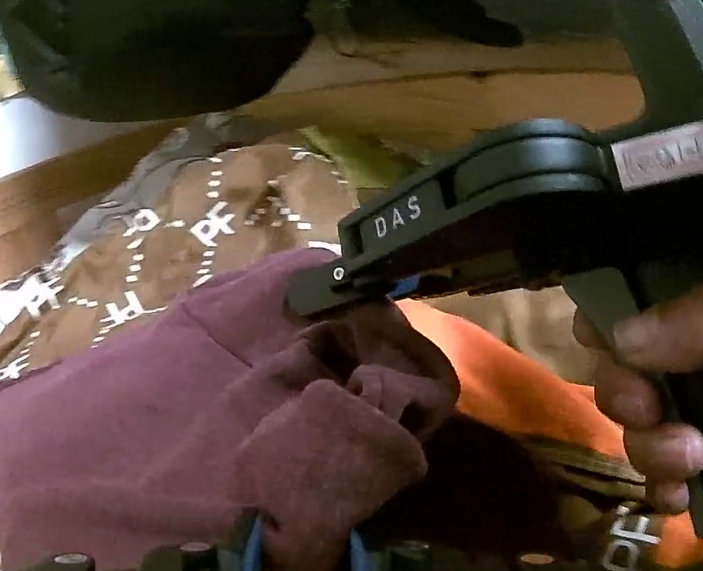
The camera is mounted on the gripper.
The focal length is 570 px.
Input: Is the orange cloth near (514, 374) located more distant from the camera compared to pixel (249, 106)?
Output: no
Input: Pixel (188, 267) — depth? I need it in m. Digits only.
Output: 0.43
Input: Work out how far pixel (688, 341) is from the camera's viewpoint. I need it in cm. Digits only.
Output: 13
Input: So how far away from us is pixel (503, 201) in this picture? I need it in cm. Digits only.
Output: 13
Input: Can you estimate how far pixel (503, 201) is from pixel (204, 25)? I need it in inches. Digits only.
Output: 13
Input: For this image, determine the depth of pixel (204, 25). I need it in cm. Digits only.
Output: 37
